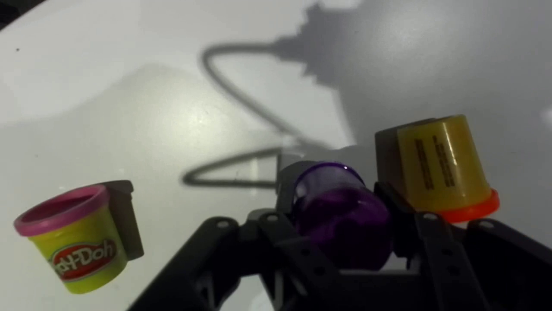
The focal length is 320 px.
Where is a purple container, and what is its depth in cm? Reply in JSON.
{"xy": [342, 214], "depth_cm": 14.2}
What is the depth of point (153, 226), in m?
0.226
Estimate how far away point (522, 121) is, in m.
0.207
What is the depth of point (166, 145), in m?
0.213
